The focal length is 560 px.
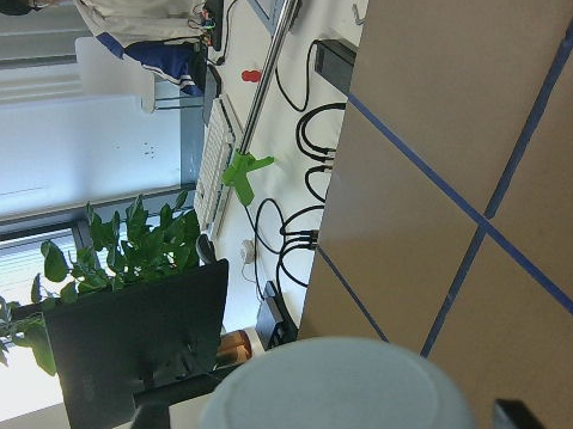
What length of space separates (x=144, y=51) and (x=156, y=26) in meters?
0.097

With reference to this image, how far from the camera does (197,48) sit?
158.4cm

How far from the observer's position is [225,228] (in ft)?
4.646

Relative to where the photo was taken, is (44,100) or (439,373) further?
(44,100)

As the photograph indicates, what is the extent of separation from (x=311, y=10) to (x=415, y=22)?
33.5 cm

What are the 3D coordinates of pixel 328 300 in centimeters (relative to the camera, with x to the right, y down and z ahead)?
(6.1, 12.5, 80.5)

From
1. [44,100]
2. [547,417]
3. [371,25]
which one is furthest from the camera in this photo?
[44,100]

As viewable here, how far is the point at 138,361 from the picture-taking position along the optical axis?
105.2 cm

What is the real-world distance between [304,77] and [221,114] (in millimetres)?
365

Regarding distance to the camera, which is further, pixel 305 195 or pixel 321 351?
pixel 305 195

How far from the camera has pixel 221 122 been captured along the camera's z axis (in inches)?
47.72

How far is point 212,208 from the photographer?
4.588ft

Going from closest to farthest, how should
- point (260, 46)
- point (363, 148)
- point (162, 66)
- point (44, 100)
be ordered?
point (363, 148), point (260, 46), point (162, 66), point (44, 100)

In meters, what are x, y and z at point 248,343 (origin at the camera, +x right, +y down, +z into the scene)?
(-0.098, 0.329, 1.416)

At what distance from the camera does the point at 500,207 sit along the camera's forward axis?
47.3cm

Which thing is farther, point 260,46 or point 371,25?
point 260,46

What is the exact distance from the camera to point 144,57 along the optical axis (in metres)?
1.597

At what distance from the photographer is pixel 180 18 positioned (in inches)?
60.36

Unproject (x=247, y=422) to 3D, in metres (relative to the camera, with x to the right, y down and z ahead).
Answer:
(-0.008, 0.042, 0.111)

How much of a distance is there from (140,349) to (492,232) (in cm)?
74.3

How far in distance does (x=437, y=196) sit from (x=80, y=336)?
2.193 feet

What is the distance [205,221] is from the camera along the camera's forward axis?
1.467 metres

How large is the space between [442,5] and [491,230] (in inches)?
7.96
